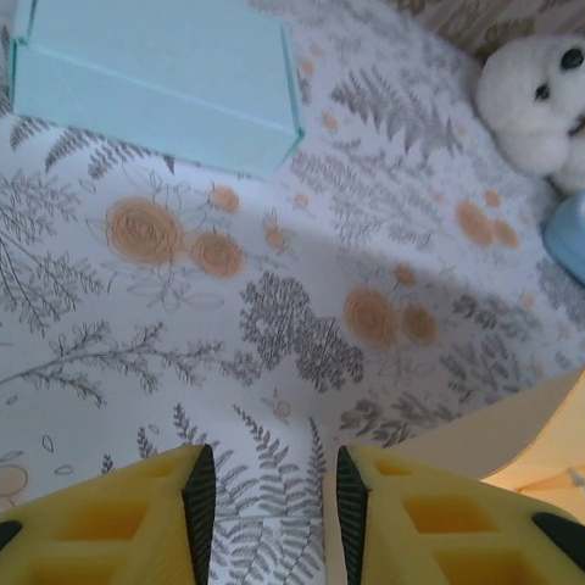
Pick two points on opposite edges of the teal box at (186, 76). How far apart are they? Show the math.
Physical size ≈ 15.3 cm
Edges: (11, 40), (299, 100)
Size in the image = √((299 - 11)² + (100 - 40)²) = 294 px
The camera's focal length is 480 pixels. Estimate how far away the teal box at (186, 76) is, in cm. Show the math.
Distance = focal length · physical size / size in the image = 480 · 15.3 / 294 = 25.0 cm
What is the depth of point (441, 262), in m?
0.362
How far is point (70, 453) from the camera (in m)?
0.189
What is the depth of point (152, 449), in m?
0.205
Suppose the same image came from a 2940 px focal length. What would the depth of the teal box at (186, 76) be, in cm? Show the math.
Distance = focal length · physical size / size in the image = 2940 · 15.3 / 294 = 153.0 cm
